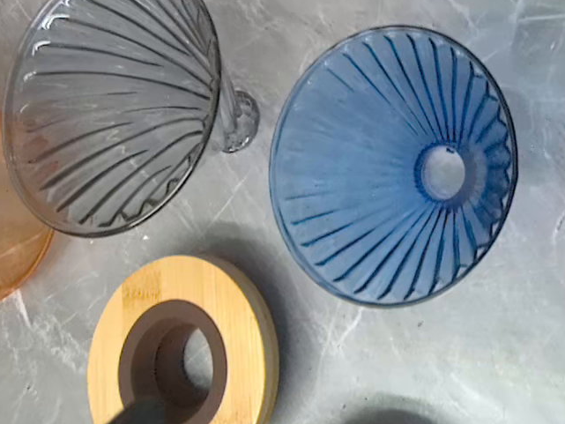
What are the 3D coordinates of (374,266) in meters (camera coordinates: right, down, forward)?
(0.036, 0.019, 0.234)

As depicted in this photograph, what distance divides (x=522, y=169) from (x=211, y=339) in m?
0.163

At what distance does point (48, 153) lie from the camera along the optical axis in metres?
0.305

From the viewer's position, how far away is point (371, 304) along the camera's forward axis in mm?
220

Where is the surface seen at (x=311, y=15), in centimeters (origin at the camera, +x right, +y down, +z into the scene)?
(1.5, -10.0, 32.4)

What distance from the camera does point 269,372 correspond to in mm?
305

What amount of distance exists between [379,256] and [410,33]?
0.082 metres

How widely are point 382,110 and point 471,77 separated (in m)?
0.053

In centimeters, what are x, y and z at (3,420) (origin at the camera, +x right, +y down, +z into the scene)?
(-14.2, 10.2, 41.9)

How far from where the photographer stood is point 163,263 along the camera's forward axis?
0.334 metres

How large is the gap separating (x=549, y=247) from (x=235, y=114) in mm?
164

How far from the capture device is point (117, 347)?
0.344 metres

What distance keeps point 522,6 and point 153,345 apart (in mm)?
240

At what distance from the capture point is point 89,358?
0.353 metres

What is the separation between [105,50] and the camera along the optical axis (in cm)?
31.1

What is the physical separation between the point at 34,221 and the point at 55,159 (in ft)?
0.280

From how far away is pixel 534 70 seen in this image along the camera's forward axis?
0.259 meters

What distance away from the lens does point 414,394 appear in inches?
11.49
